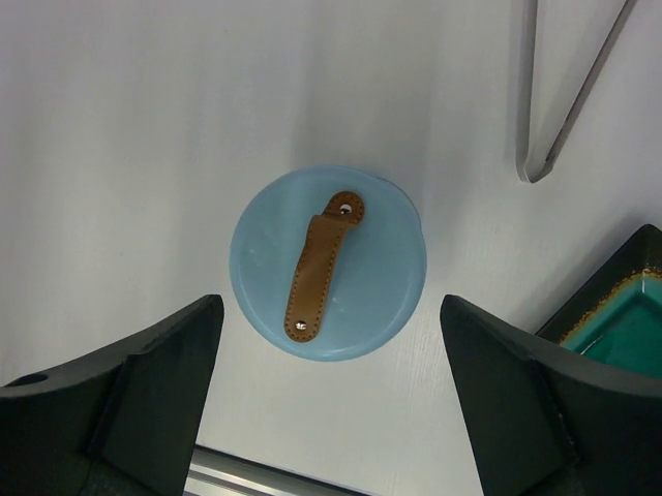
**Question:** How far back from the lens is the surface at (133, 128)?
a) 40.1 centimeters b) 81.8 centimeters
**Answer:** a

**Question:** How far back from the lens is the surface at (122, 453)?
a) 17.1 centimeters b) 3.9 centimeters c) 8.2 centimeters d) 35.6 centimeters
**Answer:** c

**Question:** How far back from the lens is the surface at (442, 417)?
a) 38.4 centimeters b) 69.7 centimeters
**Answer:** a

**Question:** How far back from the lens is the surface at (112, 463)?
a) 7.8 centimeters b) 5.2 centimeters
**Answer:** a

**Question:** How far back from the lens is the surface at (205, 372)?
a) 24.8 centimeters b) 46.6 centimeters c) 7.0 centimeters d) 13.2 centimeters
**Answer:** d

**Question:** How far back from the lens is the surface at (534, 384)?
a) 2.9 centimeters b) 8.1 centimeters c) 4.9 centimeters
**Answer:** b

